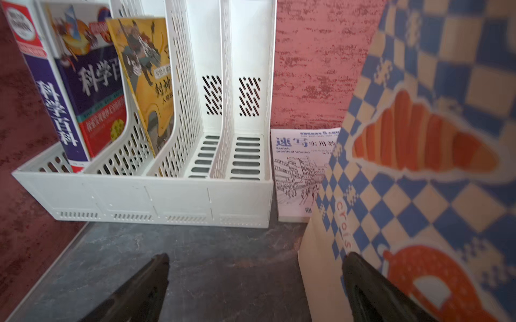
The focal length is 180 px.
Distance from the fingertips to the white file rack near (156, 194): nineteen centimetres.
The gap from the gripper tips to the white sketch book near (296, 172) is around twenty-eight centimetres.
